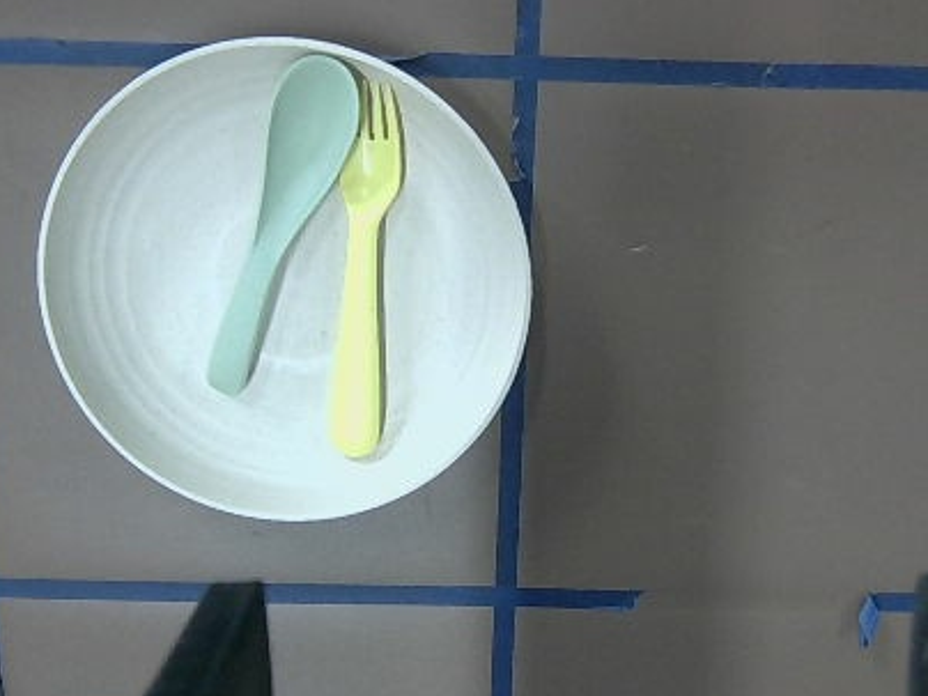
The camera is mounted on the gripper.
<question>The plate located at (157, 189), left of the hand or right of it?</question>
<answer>Left</answer>
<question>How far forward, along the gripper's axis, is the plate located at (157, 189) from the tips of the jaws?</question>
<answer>29.9 cm</answer>
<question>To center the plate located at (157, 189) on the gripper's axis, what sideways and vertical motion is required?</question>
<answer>16.5 cm to the left and 4.2 cm up</answer>
